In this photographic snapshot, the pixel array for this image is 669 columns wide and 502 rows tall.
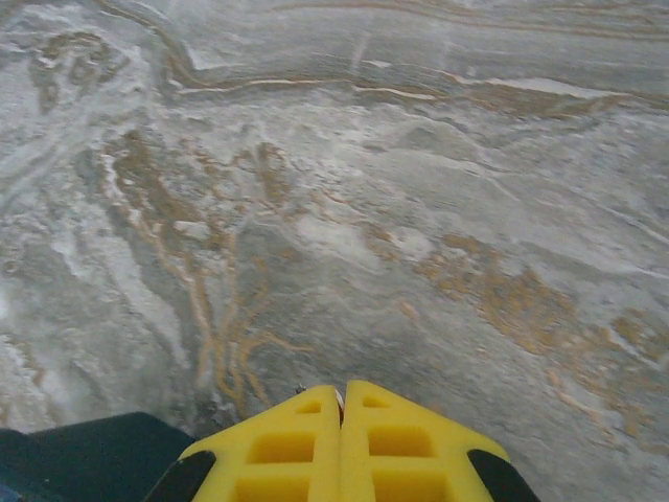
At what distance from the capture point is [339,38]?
7.77 inches

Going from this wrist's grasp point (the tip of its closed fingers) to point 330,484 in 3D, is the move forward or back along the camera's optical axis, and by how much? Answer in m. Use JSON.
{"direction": "back", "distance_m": 0.038}

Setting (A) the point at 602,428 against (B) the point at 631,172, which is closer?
(A) the point at 602,428

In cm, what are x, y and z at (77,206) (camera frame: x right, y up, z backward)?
(-11.9, 2.1, -18.6)

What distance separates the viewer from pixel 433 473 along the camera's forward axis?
5.8 cm

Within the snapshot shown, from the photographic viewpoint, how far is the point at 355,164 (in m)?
0.18

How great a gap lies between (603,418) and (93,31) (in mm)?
293

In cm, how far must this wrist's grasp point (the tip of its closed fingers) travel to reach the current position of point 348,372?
6.3

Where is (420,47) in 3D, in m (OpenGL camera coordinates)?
(0.040, 0.096, -0.191)

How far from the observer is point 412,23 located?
0.20 m

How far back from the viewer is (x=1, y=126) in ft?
0.67

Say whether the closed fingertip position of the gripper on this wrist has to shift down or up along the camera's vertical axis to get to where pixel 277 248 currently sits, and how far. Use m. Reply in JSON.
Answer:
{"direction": "up", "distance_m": 0.037}

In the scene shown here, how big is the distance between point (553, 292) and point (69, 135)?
0.753ft

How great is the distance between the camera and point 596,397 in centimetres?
14.5

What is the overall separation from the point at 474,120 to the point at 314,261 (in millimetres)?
94

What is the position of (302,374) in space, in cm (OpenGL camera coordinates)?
(-1.3, -4.7, -15.7)

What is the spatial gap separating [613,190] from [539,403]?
0.09m

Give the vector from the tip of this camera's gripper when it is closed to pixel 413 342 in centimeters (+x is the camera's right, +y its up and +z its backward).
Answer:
(2.9, 0.1, -6.3)

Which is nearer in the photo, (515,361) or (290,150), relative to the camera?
(515,361)

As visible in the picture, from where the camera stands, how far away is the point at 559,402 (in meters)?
0.15

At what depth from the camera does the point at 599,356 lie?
148mm

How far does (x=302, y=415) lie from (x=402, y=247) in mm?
102

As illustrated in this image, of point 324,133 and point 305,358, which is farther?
point 324,133

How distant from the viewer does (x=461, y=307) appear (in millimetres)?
158

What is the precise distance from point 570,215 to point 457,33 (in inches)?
3.94
